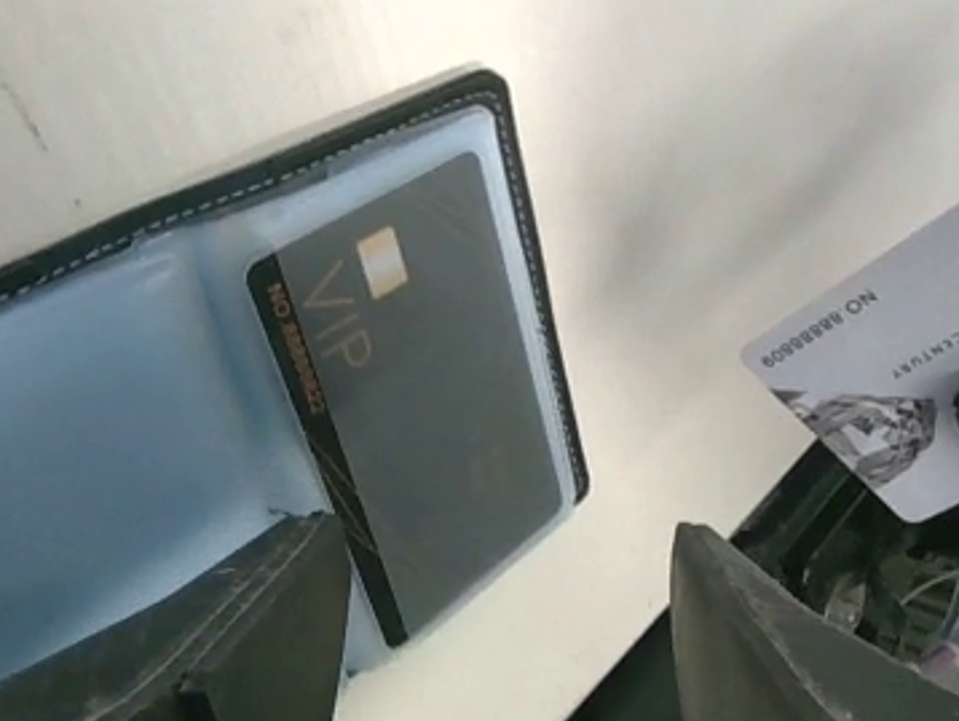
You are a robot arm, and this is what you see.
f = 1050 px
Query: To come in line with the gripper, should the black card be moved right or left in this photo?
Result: right
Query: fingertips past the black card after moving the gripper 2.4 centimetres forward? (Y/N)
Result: N
